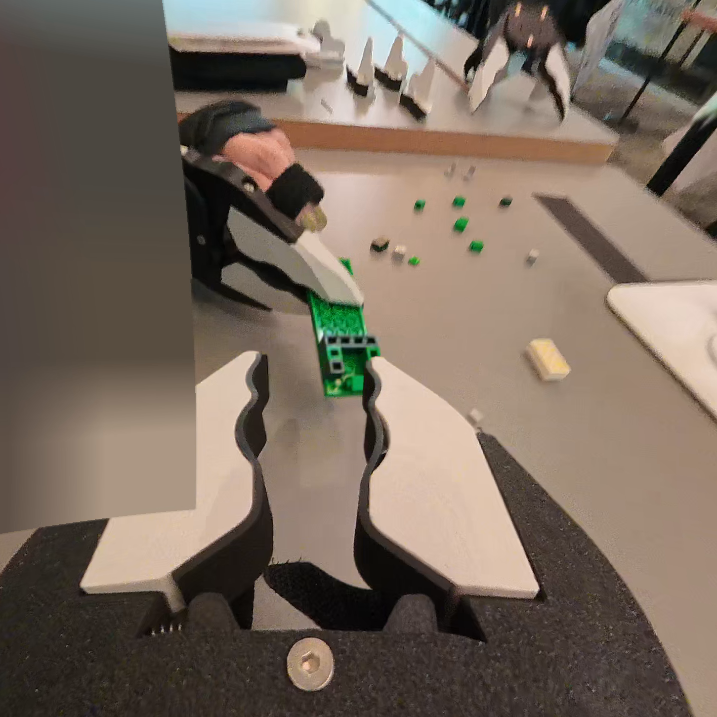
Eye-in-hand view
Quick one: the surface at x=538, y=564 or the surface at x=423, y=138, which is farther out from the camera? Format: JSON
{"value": "surface at x=423, y=138"}
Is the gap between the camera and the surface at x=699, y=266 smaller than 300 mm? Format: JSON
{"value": false}
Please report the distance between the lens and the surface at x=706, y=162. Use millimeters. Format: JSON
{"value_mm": 2143}
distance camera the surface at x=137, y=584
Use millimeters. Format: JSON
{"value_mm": 56}
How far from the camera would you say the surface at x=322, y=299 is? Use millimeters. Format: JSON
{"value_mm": 246}
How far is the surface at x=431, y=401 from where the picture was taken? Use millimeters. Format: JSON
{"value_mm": 106}
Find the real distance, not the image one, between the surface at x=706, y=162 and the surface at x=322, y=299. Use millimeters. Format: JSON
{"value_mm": 2647}
